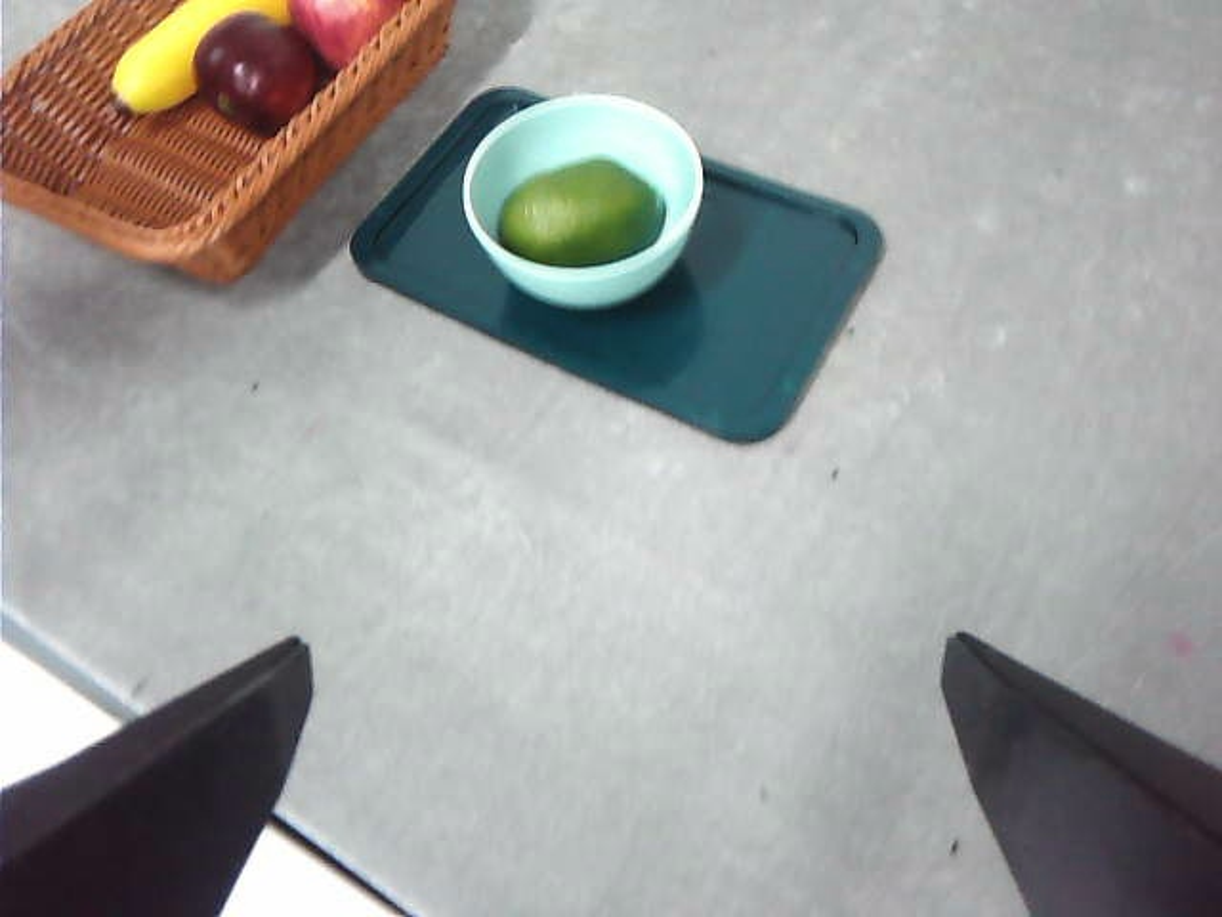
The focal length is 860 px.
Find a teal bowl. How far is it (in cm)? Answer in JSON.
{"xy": [575, 134], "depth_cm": 46.4}
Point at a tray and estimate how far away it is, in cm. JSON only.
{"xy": [783, 308], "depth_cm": 45.9}
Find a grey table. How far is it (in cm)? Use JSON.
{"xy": [575, 633], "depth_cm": 38.4}
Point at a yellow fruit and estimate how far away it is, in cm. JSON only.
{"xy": [168, 58], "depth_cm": 50.1}
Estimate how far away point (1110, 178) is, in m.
0.496
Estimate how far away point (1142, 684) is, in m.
0.362
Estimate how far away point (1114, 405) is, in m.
0.426
